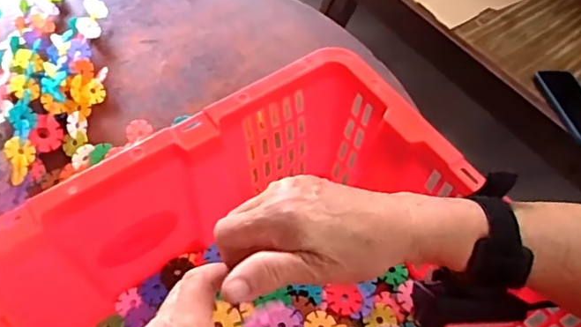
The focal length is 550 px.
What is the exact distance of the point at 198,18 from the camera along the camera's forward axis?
73.5 cm

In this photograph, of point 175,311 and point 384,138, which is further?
point 384,138

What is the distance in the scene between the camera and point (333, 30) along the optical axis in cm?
71.7

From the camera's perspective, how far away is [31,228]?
1.320 feet

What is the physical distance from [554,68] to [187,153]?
767 mm

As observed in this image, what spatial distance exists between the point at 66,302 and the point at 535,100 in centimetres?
77.5

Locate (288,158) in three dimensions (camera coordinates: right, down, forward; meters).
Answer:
(-0.002, -0.006, 0.551)

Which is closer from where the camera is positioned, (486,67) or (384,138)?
(384,138)

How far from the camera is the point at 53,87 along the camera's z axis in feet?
1.88

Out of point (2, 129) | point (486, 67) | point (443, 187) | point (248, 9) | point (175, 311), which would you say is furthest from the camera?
point (486, 67)

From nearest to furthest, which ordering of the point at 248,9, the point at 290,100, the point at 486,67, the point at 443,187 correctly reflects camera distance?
the point at 443,187, the point at 290,100, the point at 248,9, the point at 486,67

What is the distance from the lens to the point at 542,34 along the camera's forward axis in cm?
101.9

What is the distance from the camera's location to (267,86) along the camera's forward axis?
0.48 meters

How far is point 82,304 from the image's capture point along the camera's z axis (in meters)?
0.49

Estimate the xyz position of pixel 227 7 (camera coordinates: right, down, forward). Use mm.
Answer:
(-88, -217, 745)

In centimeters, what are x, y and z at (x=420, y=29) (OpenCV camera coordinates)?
(25.2, -26.1, 104.3)

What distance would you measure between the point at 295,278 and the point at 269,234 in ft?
0.10

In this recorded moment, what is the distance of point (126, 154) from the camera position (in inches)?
17.02

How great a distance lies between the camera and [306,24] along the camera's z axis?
72.4cm

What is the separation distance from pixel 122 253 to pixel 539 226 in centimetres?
34.5

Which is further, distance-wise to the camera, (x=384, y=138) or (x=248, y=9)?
(x=248, y=9)

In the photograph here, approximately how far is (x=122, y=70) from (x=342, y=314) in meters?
0.40

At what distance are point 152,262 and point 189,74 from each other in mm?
251
